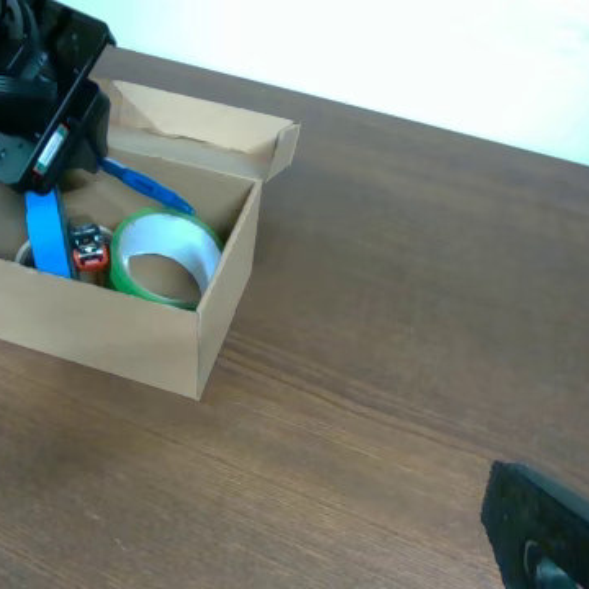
(1) How far must I push the gripper forward so the fingertips line up with the pen at [146, 184]? No need to be exact.
Solution: 33 centimetres
(2) would 66 centimetres of forward travel leave the gripper short of the green tape roll at [162, 257]
Write 1 for yes and 0 for no.
Solution: 0
(3) For alignment with the green tape roll at [162, 257], would you move the gripper left or right?
Solution: left
(4) Please report the left/right offset of the pen at [146, 184] from the gripper. No need to be exact.
Solution: left by 7 centimetres
